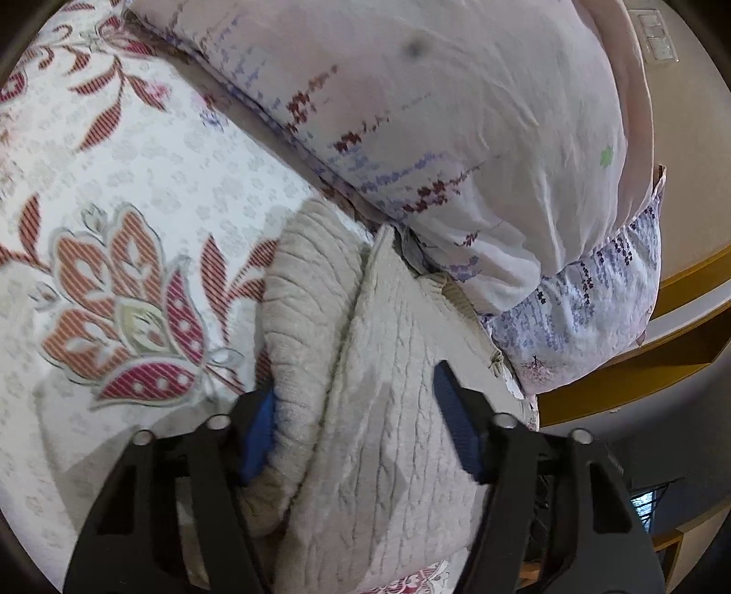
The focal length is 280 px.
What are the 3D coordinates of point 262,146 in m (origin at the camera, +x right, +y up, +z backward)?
(-0.064, 0.096, -0.151)

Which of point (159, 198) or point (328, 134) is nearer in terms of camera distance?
point (159, 198)

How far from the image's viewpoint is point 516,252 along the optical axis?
0.23 m

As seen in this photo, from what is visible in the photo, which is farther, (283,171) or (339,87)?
(283,171)

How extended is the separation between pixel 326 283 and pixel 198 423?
0.275 feet

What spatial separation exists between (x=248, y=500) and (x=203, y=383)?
1.90 inches

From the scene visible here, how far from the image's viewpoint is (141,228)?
0.08m

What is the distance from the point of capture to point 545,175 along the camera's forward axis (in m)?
0.15

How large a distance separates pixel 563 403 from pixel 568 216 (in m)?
1.80

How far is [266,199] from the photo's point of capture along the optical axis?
0.470 ft

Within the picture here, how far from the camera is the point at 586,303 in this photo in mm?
331

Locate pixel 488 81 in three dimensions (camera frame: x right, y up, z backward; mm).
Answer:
(67, 118, -107)

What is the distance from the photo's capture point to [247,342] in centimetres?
11.2

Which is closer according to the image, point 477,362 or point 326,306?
point 326,306

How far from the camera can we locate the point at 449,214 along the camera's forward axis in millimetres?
188

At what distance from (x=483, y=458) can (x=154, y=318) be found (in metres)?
0.12

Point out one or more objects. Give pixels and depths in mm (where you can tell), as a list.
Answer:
- pillows [457,114]: 126 mm
- wall switch plate [658,32]

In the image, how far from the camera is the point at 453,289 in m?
0.26
